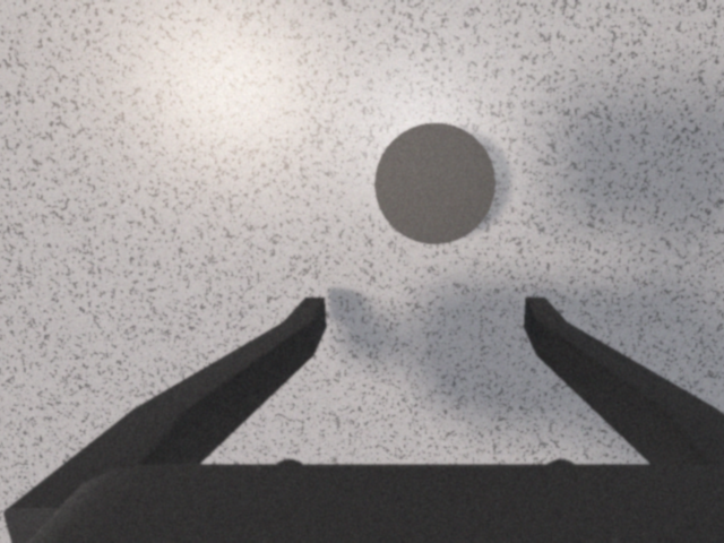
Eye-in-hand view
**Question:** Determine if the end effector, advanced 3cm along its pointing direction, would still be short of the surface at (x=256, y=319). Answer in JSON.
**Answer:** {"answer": false}

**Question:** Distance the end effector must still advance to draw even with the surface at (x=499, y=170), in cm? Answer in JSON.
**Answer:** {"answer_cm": 1.7}

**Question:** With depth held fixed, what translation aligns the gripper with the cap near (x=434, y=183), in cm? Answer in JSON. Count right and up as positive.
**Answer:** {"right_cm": 0.3, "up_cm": 4.1}

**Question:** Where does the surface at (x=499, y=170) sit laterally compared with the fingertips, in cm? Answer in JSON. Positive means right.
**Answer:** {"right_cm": 2.4}

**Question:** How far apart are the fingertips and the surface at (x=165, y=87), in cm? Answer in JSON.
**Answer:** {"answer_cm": 10.5}

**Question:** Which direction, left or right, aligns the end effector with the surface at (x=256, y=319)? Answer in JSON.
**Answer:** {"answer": "left"}

